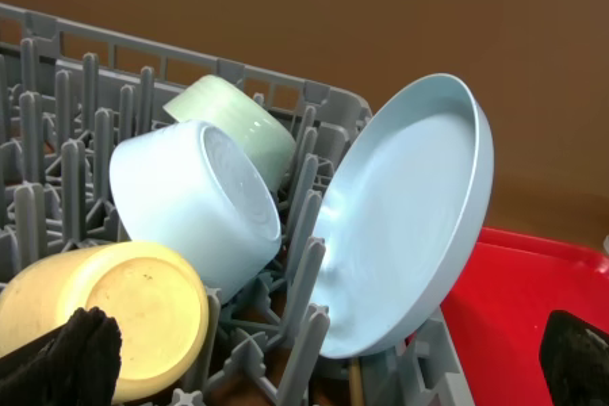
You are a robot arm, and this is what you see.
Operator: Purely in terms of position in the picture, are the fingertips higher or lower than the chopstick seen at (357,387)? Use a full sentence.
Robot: The fingertips are higher in the picture.
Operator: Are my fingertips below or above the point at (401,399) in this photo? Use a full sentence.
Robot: In the photo, the fingertips are above the point at (401,399).
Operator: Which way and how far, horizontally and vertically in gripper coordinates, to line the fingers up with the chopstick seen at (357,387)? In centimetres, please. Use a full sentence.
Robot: In the tool frame, pointing the fingers straight at the chopstick seen at (357,387) calls for a shift of 1.7 cm to the right and 15.8 cm down.
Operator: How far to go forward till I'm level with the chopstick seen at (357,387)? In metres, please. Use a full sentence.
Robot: The forward offset of the chopstick seen at (357,387) from the gripper's fingertips along the gripper's pointing direction is 0.111 m.
